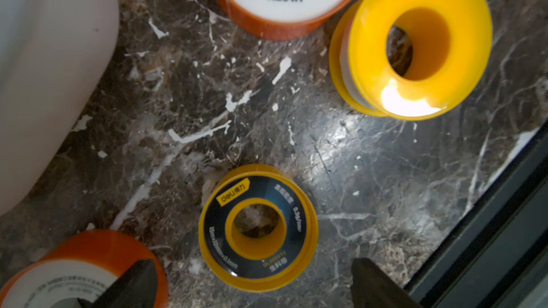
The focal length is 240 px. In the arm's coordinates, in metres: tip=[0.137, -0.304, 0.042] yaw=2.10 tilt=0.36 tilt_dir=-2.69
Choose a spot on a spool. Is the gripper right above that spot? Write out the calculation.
Spool: at (279, 4)
Where the gripper would land: (250, 227)
Offset right in the image ≈ 0.011 m
Offset up in the image ≈ 0.099 m
Image right, in the arm's axes = (cos(yaw), sin(yaw)) = (cos(2.10), sin(2.10)) = (-0.505, 0.863)
Image up, in the arm's axes = (-sin(yaw), cos(yaw)) = (-0.863, -0.505)
Move = offset right × image right + offset up × image up = 0.011 × (-0.505, 0.863) + 0.099 × (-0.863, -0.505) = (-0.091, -0.041) m
New position = tip + move = (0.137, -0.304) + (-0.091, -0.041) = (0.046, -0.345) m
Length of the move = √((-0.091)² + (-0.041)²) = 0.100 m
Lined up (within 0.02 m)? 0.100 ≥ 0.02, so no
